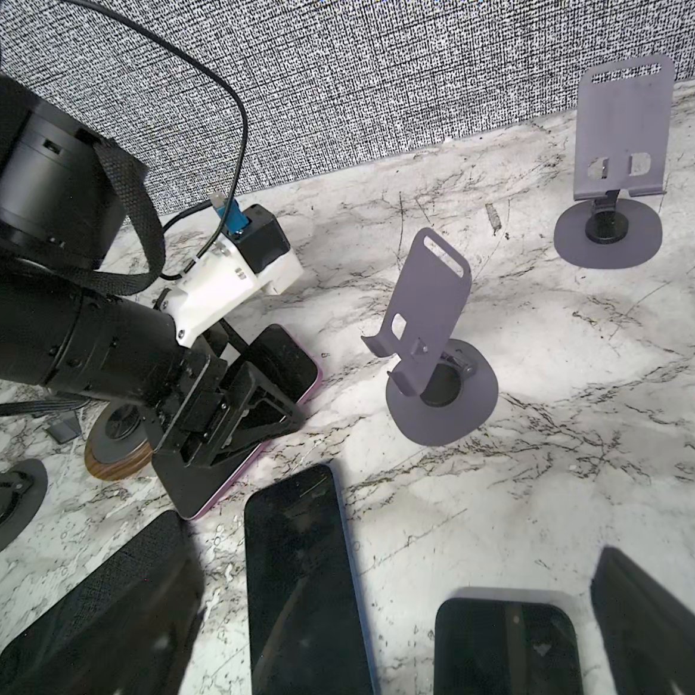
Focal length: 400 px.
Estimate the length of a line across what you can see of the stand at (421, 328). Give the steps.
Real size ≈ 12.4 cm
Edge pixels: (405, 261), (449, 441)
Apparent size = sqrt((449 - 405)^2 + (441 - 261)^2) = 185 px
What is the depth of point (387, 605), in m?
0.24
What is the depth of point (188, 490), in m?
0.30
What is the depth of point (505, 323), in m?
0.33
